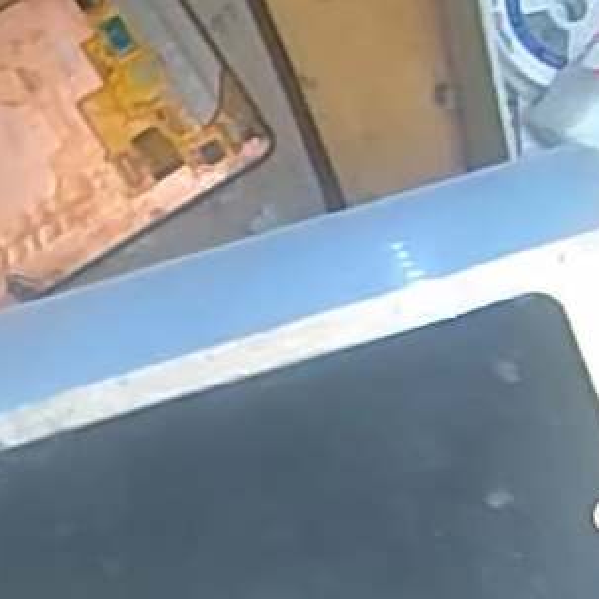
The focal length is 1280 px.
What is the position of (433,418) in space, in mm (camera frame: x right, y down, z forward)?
(19, 17, 186)

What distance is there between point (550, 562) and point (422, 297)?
4.2 cm

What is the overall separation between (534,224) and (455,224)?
1.2 cm

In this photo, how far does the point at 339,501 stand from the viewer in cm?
18.2

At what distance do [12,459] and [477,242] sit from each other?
7.6 centimetres

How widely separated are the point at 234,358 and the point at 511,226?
46 mm

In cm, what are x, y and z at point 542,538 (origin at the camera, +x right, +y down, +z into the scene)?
(3.4, 3.4, 18.2)

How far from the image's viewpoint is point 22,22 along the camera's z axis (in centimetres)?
32.6

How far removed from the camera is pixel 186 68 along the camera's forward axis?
1.087ft

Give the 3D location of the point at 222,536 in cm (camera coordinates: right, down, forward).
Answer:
(-1.1, 3.3, 18.1)

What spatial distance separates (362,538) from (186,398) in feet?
0.11

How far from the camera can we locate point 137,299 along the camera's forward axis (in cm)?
19.1

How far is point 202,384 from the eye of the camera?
18.8 centimetres

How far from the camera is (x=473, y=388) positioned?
0.19 meters

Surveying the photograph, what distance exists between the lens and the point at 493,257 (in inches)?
7.63

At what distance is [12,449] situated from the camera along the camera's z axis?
185mm

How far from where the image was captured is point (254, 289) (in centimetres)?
19.2

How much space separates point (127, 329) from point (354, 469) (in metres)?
0.04
